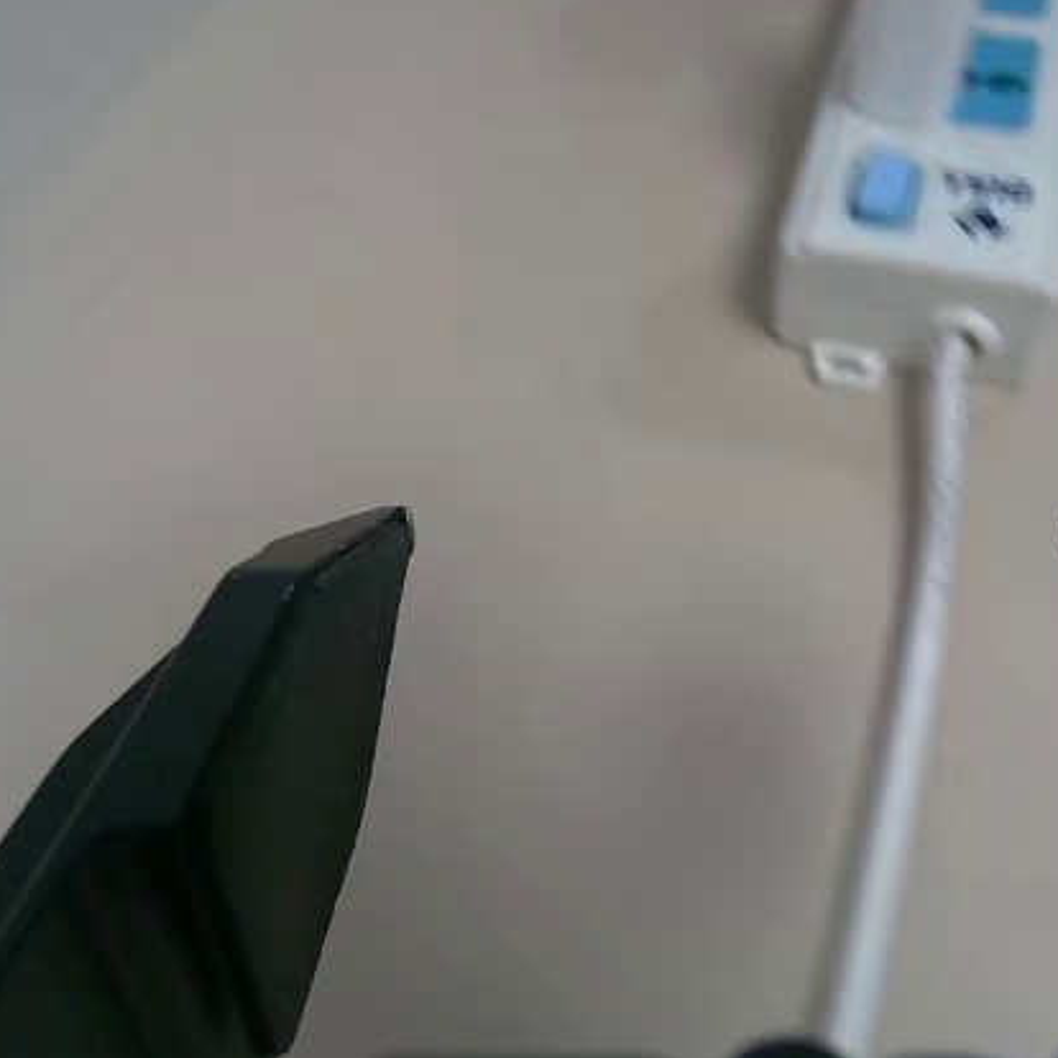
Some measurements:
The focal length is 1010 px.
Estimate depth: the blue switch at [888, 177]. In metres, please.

About 0.205 metres

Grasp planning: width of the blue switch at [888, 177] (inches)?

About 0.5 inches

